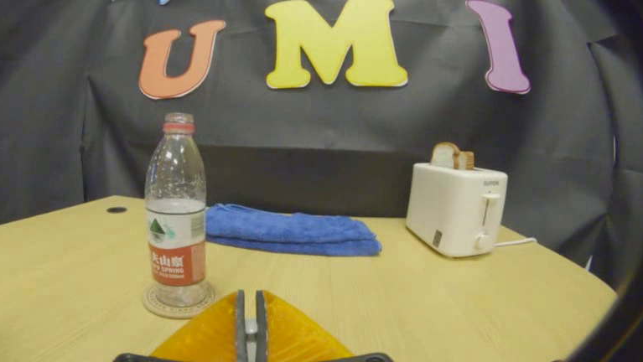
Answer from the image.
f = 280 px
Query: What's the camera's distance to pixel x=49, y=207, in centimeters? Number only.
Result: 63.3
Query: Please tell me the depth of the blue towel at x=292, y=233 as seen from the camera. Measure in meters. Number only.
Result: 0.526
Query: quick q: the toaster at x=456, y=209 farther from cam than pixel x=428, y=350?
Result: Yes.
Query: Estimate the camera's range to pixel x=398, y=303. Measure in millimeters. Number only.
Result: 310
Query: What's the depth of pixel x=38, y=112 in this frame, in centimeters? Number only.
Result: 54.3
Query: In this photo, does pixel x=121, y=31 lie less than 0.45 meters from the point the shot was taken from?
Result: No.
